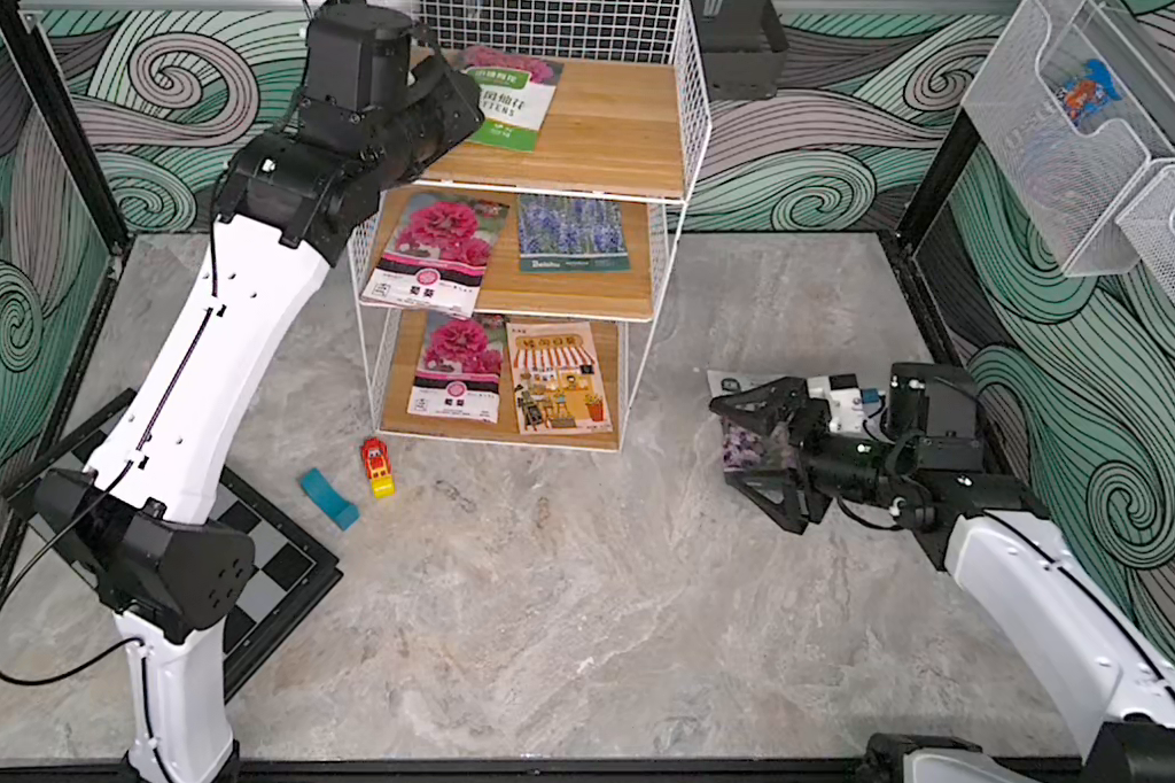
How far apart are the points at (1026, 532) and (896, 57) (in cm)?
69.9
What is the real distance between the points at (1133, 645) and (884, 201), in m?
0.874
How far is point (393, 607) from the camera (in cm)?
88.3
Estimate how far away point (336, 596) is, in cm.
89.8
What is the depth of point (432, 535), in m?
0.938
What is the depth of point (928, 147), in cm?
117.0
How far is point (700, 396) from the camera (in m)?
1.060
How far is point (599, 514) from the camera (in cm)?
95.5
